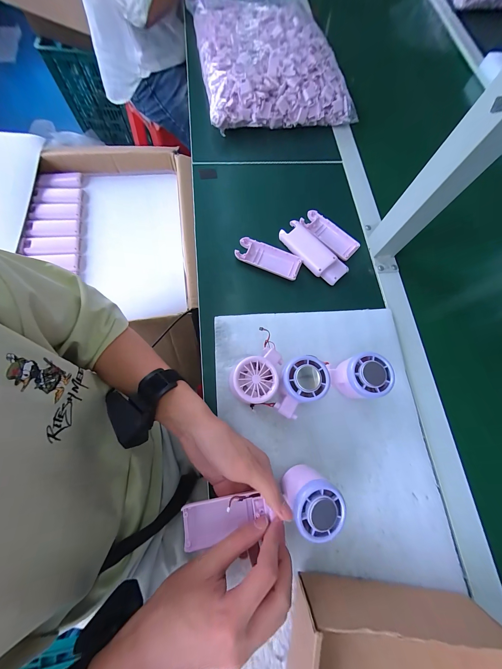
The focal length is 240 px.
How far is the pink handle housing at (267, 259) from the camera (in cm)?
38.9
